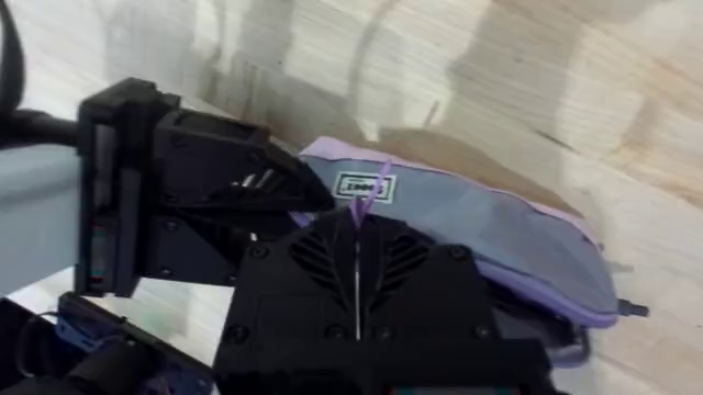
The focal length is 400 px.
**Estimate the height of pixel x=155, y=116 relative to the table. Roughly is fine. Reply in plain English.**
Its height is 13 cm.

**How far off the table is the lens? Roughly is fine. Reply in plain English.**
The camera is at 28 cm.

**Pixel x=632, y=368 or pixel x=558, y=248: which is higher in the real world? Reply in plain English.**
It's pixel x=558, y=248.

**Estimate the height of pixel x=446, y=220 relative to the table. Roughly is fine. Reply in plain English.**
Its height is 7 cm.

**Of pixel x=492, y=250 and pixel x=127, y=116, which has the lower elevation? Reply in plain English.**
It's pixel x=492, y=250.

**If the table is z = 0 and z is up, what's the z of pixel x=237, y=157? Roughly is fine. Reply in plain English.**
It's 12 cm up.

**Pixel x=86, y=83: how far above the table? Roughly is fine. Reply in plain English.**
It's 0 cm up.

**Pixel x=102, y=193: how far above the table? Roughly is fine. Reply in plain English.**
It's 15 cm up.

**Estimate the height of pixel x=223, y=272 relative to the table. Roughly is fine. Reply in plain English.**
Its height is 13 cm.

